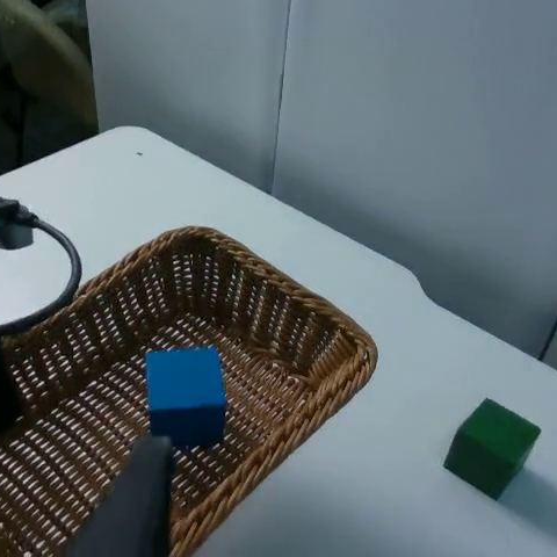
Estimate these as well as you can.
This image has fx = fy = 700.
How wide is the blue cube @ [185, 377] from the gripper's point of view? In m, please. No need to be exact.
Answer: 0.05
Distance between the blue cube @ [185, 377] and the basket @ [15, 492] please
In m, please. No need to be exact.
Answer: 0.15
